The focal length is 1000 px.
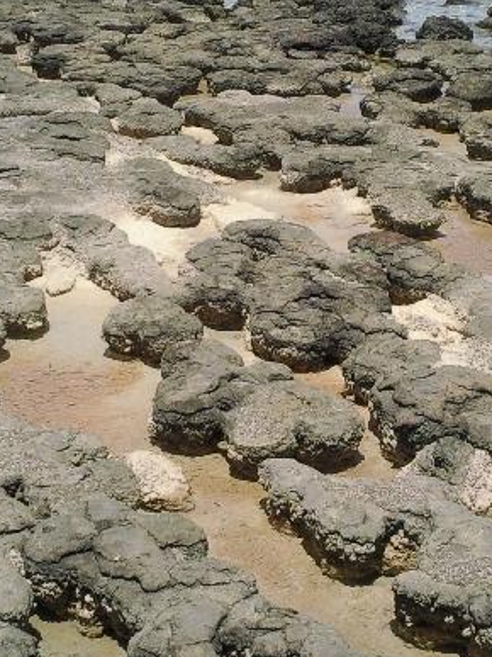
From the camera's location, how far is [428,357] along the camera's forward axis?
6427 millimetres

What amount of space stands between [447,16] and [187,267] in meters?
11.6

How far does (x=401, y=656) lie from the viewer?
4477mm

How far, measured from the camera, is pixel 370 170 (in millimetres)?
9769

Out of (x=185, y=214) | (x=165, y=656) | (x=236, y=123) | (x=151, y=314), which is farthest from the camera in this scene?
(x=236, y=123)

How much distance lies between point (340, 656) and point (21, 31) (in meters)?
13.8

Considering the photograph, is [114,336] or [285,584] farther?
[114,336]

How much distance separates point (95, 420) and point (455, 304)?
9.05 feet

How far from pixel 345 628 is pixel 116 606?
3.43 feet

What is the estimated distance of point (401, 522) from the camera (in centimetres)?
494

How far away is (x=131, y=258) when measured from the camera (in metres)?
7.94

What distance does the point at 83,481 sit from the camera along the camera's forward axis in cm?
525

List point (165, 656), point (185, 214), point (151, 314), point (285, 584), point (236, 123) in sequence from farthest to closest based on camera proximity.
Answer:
point (236, 123) > point (185, 214) > point (151, 314) > point (285, 584) > point (165, 656)

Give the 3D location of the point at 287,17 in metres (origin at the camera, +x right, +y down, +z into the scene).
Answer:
(0.70, -5.23, 16.77)

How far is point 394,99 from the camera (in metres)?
12.1

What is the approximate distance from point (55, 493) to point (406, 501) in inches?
70.0

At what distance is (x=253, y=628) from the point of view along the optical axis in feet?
13.8

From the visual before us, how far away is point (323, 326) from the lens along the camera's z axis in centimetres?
674

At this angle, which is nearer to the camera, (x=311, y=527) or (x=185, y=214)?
(x=311, y=527)

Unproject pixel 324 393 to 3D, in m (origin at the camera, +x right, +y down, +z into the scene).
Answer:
(0.48, 0.39, 6.11)

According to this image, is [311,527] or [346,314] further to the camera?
[346,314]

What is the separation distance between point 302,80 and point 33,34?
16.1ft

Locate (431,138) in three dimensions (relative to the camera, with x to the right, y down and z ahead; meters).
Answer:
(2.05, -2.10, 11.04)
